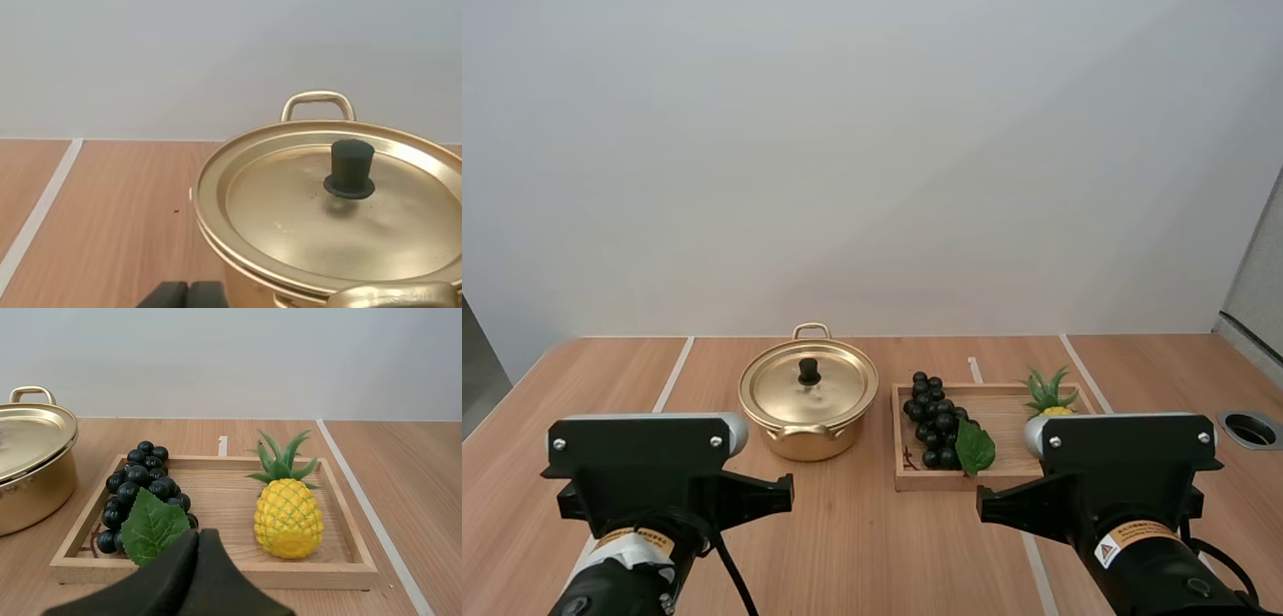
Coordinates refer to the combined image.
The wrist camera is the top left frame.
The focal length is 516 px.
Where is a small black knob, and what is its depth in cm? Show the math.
Pixel: (350, 170)
Endpoints: (349, 139), (349, 199)
Size in the image = 199 - 139 = 60 px
Physical size ≈ 3.3 cm
Distance = focal length · physical size / size in the image = 516 · 3.3 / 60 = 28.4 cm
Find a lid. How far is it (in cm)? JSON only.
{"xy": [283, 208], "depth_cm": 27.5}
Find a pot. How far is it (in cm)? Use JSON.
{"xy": [347, 292], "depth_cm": 20.2}
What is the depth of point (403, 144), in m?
0.337
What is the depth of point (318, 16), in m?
0.436
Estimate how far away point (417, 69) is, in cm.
46.2
